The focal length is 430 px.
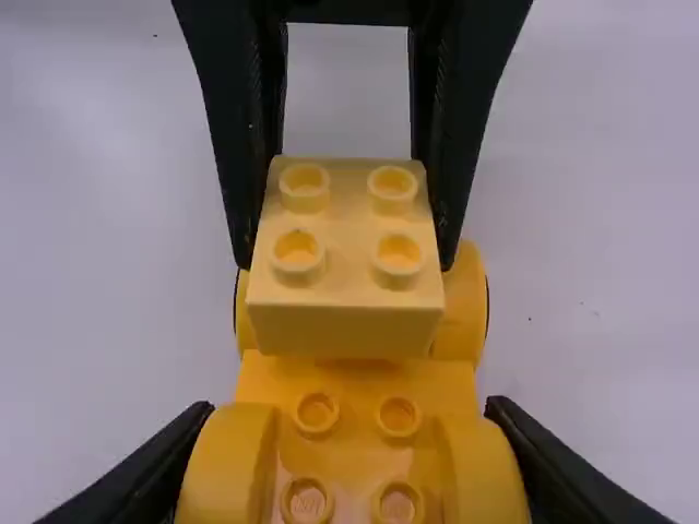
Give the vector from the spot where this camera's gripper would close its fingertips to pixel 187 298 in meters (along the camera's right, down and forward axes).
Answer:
(-0.050, -0.025, 0.034)

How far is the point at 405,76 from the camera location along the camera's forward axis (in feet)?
0.702

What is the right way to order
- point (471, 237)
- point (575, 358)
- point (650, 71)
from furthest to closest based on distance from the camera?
1. point (650, 71)
2. point (471, 237)
3. point (575, 358)

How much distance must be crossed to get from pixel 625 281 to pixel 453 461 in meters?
0.101

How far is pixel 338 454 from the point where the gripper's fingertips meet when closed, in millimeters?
12

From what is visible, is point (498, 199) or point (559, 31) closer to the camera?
point (498, 199)

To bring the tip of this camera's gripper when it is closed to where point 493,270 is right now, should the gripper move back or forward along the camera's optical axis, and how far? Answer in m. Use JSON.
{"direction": "forward", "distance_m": 0.044}

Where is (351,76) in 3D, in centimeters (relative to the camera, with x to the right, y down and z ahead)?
(0.0, -9.5, 21.2)

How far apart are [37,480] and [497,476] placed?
3.95 inches

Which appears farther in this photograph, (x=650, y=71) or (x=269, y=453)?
(x=650, y=71)

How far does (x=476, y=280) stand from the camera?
0.098m

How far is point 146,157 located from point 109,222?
36mm

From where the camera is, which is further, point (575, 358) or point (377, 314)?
point (575, 358)

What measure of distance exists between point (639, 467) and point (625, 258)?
0.070 metres

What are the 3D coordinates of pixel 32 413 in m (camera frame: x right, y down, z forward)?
(-0.080, 0.037, 0.106)

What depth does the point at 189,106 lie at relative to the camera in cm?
19.2

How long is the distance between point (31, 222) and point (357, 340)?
0.438ft

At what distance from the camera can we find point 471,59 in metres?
0.072

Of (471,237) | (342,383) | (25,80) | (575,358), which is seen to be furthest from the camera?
(25,80)

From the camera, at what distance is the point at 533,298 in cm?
13.3

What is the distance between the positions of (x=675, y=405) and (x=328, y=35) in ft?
0.765

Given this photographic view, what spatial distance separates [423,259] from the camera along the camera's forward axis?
72 millimetres

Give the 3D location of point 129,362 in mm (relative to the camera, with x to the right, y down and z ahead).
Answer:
(-60, 26, 115)

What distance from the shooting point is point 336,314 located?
0.071 meters

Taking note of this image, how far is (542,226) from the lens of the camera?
0.152 metres

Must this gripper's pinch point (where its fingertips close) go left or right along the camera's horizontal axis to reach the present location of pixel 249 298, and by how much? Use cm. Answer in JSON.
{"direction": "left", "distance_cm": 1.7}

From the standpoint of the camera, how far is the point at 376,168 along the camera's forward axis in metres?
0.085
